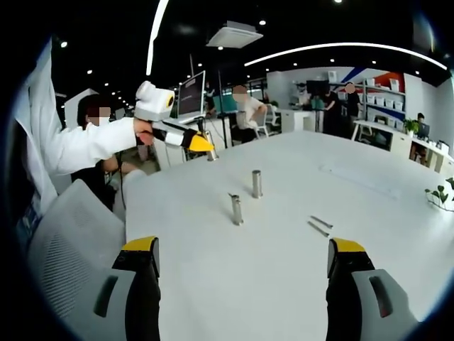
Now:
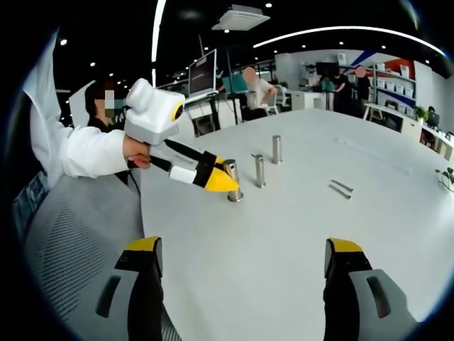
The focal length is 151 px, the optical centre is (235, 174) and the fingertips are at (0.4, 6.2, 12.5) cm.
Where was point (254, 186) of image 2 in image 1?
[232, 223]
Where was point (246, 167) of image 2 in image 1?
[225, 201]
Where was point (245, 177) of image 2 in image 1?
[223, 213]
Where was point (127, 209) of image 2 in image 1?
[112, 235]
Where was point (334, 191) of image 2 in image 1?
[313, 228]
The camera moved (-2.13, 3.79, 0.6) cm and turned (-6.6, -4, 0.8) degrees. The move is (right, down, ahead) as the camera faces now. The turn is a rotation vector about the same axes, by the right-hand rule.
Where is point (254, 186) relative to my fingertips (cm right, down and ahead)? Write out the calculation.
In image 1: (232, 223)
Lens distortion: too large to triangulate
Depth by eye ≈ 28.5 cm
Right of the camera = (x - centre x) · depth / focal length = (254 - 235) · 28.5 / 151 = 3.6 cm
Down from the camera = (y - centre y) · depth / focal length = (186 - 174) · 28.5 / 151 = 2.3 cm
From the fingertips = (right, down, depth) - fingertips = (3.6, 2.3, 28.5) - (0.4, 6.2, 12.5) = (3.2, -3.9, 16.0) cm
Between the fingers? no
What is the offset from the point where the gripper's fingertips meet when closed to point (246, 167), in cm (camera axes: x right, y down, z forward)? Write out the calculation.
In image 1: (225, 201)
Lens distortion: small
Corrected for the turn = (225, 201) rotated by (6.6, 4, -0.8) degrees = (236, 183)
Shift in y = 183 - 167 = 16 px
Pixels from centre = 183 - 174 = 9 px
Depth = (focal length · move down - pixels from centre · move ahead) / shift = (151 · 3.79 - 9 · 0.6) / 16 = (572.29 - 5.4) / 16 = 566.89 / 16 = 35.4 cm
Right of the camera = (x - centre x) · depth / focal length = (246 - 235) · 35.4 / 151 = 2.6 cm
Down from the camera = (y - centre y) · depth / focal length = (167 - 174) · 35.4 / 151 = -1.6 cm
From the fingertips = (right, down, depth) - fingertips = (2.6, -1.6, 35.4) - (0.4, 6.2, 12.5) = (2.2, -7.8, 22.9) cm
Between the fingers? no
